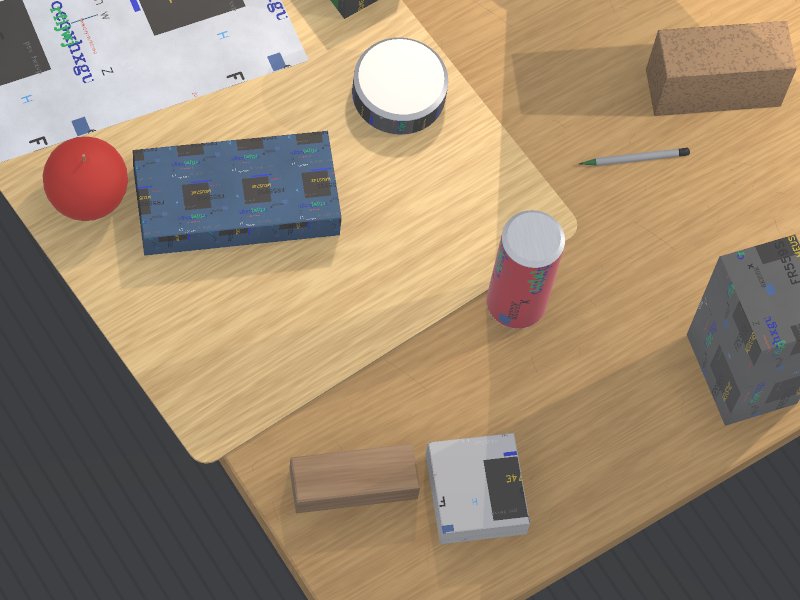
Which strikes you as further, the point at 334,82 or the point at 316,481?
the point at 334,82

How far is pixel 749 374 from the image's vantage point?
2236mm

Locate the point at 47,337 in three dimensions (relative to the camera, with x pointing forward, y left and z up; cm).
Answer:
(318.9, 41.6, -4.4)

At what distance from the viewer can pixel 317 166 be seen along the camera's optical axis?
2371 millimetres

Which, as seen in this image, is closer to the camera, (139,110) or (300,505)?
(300,505)

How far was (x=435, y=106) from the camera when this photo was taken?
7.902 feet

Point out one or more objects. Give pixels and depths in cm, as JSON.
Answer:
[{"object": "box", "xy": [720, 68], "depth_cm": 240.2}, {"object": "block", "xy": [354, 478], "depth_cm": 226.2}]

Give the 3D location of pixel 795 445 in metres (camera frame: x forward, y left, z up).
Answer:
(3.202, -0.468, -0.172)

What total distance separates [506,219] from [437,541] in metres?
0.309

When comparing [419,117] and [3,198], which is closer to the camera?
[419,117]

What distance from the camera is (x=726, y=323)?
2.257 meters

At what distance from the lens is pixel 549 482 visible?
2.305 meters

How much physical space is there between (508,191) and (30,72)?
443mm

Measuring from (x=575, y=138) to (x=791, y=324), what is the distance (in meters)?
0.334

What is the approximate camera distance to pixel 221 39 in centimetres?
245.8

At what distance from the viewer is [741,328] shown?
2223mm

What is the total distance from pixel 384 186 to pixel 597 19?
26.8cm

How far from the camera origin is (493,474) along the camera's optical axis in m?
2.274
